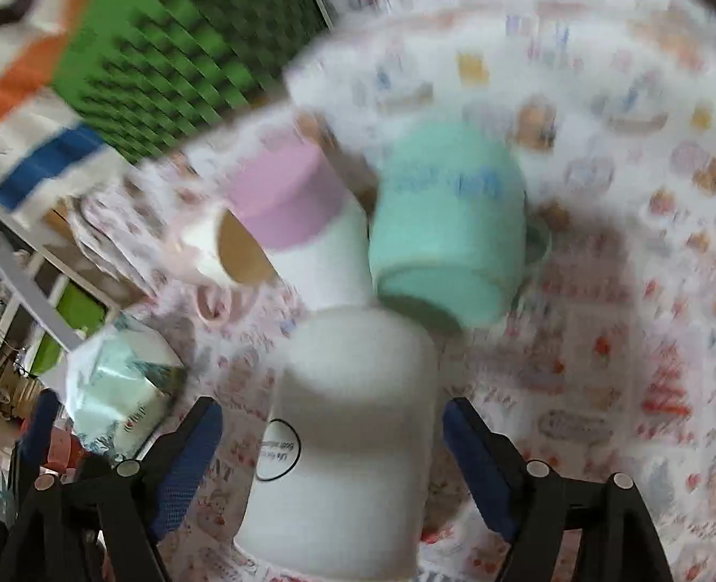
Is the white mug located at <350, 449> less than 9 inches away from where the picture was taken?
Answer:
Yes
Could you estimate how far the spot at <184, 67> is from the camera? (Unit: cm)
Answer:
13.8 centimetres
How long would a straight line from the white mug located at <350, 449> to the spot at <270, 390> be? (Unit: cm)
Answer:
13.1 centimetres
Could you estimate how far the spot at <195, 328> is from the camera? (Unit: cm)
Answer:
29.8 centimetres
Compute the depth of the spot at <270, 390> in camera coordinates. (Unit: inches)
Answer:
8.8 inches
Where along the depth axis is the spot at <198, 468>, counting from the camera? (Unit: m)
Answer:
0.080 metres
